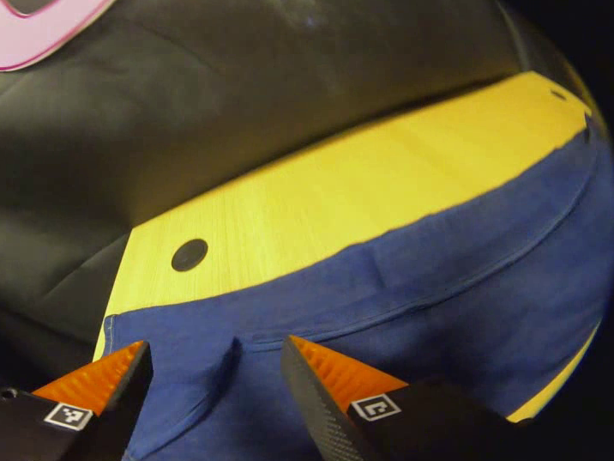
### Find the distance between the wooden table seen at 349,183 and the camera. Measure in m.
0.316 m

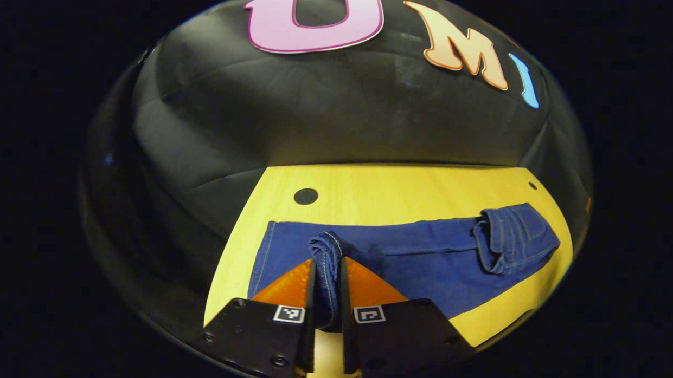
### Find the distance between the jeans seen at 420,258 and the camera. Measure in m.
0.239 m

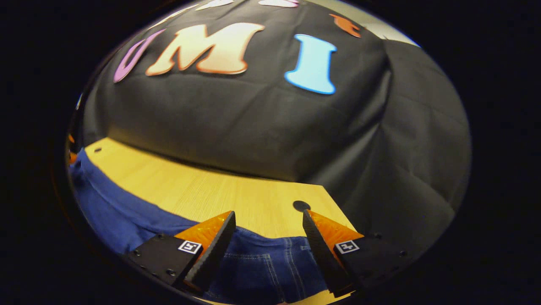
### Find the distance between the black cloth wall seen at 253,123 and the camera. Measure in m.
0.363 m

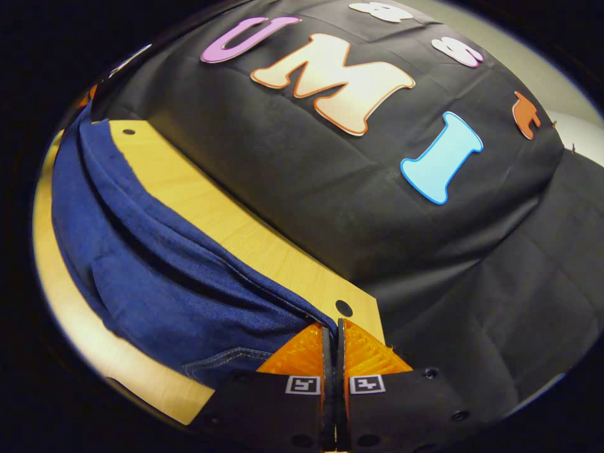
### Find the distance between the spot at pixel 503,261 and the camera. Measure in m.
0.446 m

